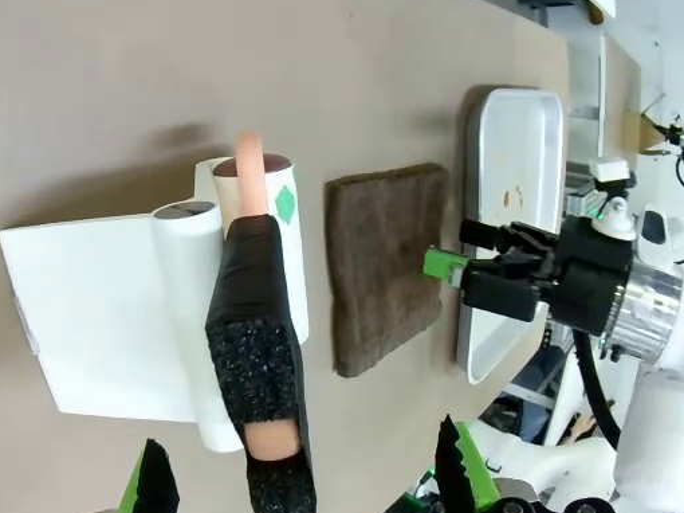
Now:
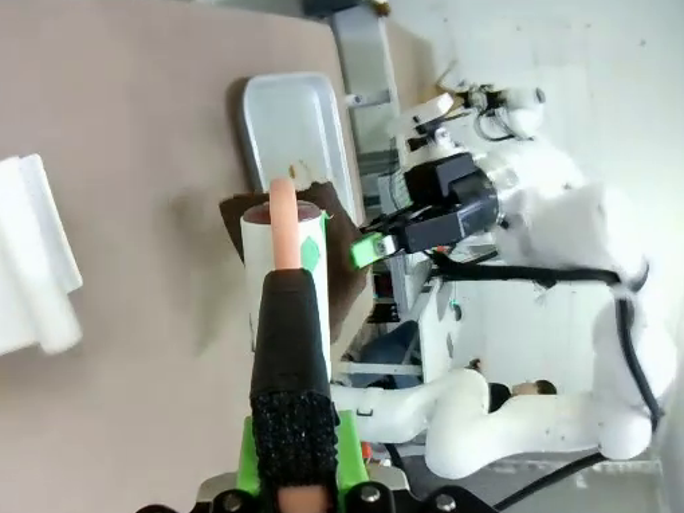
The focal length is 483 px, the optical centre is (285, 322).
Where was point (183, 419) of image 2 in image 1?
[324, 462]
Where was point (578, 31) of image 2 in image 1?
out of view
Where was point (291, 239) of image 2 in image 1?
moved
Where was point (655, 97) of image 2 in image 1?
out of view
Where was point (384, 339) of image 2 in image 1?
hidden
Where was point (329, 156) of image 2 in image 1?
[543, 187]
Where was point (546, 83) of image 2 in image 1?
out of view
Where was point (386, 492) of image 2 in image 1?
on the gripper
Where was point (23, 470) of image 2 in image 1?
hidden
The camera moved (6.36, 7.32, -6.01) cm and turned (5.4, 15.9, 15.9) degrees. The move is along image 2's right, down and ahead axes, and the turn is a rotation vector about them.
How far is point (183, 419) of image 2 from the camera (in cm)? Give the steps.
Same point in image 1: (324, 462)
Lens distortion: small
Corrected for the turn = (324, 462) rotated by (-5.4, -15.9, -15.9) degrees = (235, 515)
Parallax in y = 515 - 419 = 96 px
Pixels from centre = 515 - 322 = 193 px
Depth = (focal length * move down - pixels from centre * move ahead) / parallax = (483 * 7.32 - 193 * (-6.01)) / 96 = (3535.56 - (-1159.93)) / 96 = 4695.49 / 96 = 48.9 cm
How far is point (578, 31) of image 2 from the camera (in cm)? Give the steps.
Same point in image 1: out of view, so can't triangulate
Depth by eye ~ 273.6 cm
